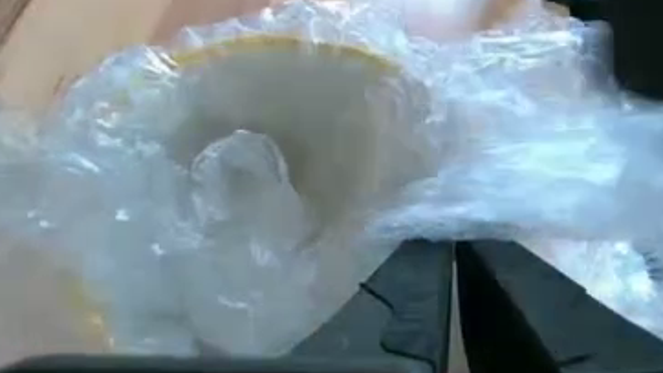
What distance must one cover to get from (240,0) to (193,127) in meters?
0.178

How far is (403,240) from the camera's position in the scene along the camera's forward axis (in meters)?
0.095

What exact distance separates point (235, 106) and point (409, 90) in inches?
1.50

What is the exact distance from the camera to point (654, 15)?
0.085 meters

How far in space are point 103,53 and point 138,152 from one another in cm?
14.1

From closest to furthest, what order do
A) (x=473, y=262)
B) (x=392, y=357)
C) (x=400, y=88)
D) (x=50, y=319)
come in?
1. (x=392, y=357)
2. (x=473, y=262)
3. (x=400, y=88)
4. (x=50, y=319)

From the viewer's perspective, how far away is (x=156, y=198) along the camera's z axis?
0.128 meters

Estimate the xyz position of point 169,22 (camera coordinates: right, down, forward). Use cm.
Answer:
(-7.2, -7.4, 26.8)

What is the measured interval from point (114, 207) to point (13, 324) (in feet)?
0.259

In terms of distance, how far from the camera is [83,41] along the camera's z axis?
0.821ft

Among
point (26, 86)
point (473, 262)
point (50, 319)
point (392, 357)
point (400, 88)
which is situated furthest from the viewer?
point (26, 86)

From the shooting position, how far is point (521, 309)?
0.069 metres

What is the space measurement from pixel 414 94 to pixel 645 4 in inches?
1.68

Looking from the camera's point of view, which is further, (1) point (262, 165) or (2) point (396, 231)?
(1) point (262, 165)

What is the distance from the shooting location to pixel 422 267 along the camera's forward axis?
83 mm

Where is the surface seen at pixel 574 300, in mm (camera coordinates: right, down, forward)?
(29, 14, 70)

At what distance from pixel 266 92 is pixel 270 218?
26 mm

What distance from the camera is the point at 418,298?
2.89 inches

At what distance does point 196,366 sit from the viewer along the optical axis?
38 millimetres

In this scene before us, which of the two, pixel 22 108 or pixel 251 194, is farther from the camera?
pixel 22 108

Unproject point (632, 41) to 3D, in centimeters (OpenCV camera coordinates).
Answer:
(4.8, -2.3, 8.9)

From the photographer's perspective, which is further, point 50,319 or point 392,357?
point 50,319

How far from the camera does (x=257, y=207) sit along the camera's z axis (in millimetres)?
124
